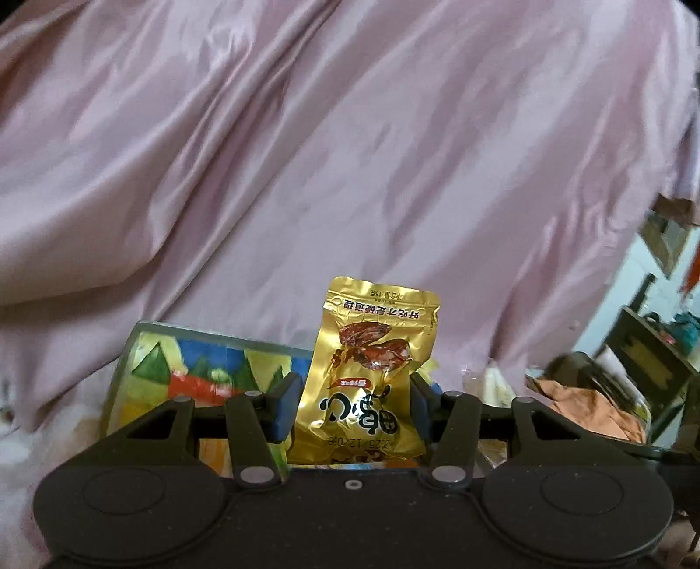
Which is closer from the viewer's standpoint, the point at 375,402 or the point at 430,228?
the point at 375,402

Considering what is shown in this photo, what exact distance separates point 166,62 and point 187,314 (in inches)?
10.77

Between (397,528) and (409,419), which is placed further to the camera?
(409,419)

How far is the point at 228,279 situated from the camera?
1.229 ft

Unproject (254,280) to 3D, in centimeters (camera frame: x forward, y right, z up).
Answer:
(39.0, -12.2, 2.7)

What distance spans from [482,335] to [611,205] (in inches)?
15.33

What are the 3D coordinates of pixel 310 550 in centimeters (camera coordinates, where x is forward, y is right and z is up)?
(4.1, -0.7, -3.9)

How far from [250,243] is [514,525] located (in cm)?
38.0

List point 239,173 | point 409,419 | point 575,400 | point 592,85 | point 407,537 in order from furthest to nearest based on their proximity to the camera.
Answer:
1. point 575,400
2. point 592,85
3. point 239,173
4. point 409,419
5. point 407,537

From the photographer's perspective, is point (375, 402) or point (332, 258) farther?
point (332, 258)

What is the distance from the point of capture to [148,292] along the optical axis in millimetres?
279

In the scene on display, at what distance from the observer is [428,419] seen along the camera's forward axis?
10.4 cm

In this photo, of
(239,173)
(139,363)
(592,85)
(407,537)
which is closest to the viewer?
(407,537)

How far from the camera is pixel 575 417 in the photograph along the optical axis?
2.002 feet

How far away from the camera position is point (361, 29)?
0.671 ft

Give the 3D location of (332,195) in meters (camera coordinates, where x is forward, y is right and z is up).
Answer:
(0.384, -0.026, 0.130)

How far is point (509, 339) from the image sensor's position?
620 mm

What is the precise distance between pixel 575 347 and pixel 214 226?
3.458 feet

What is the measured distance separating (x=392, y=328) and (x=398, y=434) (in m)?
0.051

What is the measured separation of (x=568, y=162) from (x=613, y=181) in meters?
0.182

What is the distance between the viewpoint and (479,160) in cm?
36.1

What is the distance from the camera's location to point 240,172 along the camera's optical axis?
0.243m

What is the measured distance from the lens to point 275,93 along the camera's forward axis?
0.222 metres
